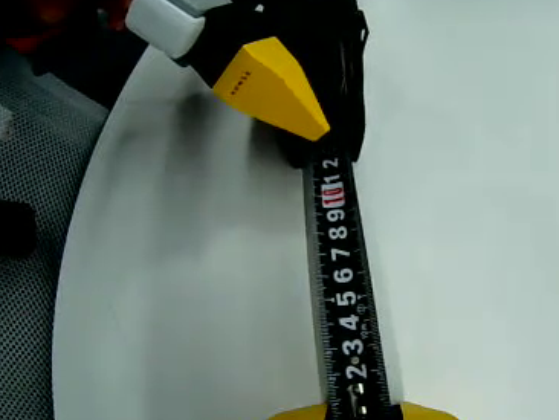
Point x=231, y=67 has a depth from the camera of 0.12 meters.
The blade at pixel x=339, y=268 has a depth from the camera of 0.12 meters.
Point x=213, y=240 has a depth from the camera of 0.17 meters.
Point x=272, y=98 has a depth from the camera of 0.12 meters.
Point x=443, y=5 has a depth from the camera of 0.22 meters.
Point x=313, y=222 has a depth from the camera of 0.14 meters.
